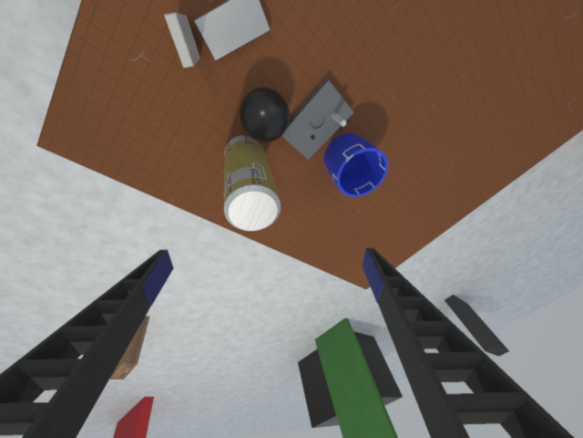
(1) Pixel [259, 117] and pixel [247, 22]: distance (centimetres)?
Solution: 8.7 cm.
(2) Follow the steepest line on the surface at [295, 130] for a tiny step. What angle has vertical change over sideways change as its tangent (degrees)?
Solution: 0°.
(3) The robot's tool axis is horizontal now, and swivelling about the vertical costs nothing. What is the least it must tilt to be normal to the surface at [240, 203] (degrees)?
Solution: 90°.
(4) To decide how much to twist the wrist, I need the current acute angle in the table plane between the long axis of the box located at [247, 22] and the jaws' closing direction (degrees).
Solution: 23°.
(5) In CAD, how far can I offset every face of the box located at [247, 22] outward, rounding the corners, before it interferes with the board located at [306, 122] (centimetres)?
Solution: 7.8 cm.
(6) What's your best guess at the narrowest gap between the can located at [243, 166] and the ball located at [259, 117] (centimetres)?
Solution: 0.7 cm.
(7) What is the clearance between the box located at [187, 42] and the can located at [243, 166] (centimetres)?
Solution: 8.7 cm.
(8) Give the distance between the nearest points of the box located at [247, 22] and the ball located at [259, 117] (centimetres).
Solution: 3.8 cm.
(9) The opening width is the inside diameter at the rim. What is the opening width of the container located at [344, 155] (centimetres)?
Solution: 6.4 cm.
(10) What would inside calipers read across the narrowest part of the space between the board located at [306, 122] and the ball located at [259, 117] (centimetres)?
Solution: 0.9 cm.
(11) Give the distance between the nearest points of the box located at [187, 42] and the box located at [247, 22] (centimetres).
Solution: 0.6 cm.
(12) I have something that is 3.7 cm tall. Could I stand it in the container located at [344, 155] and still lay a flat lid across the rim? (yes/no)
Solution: Yes.
